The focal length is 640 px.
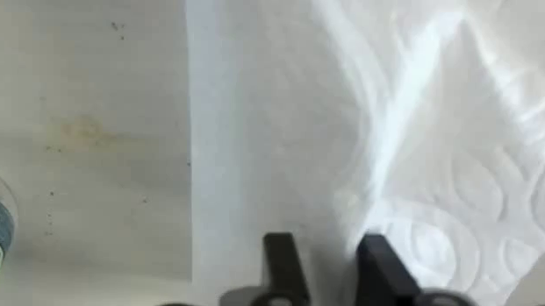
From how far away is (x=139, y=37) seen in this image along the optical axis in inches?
9.97

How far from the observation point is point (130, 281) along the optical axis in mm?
323

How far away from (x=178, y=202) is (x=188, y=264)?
0.123ft

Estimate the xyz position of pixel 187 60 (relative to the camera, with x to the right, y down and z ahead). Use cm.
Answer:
(-3.4, -3.7, 25.7)

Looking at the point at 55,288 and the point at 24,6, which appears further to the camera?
the point at 55,288

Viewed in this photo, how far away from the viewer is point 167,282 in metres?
0.321

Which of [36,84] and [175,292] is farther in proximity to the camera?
[175,292]

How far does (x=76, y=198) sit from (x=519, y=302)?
214 millimetres

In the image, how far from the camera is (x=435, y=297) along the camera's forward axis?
137 mm

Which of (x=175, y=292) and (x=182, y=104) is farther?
(x=175, y=292)

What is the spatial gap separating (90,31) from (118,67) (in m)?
0.018

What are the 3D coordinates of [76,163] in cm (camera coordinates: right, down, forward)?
(-8.9, 0.5, 28.7)

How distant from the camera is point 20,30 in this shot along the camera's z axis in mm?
255

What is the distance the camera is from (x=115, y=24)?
0.251 m

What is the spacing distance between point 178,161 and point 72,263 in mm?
89

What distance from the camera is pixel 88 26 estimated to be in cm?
25.3

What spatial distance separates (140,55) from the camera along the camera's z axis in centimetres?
25.7

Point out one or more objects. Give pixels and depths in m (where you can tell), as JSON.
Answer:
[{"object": "yellowish stain", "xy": [87, 130], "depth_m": 0.277}, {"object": "white napkin", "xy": [481, 103]}]
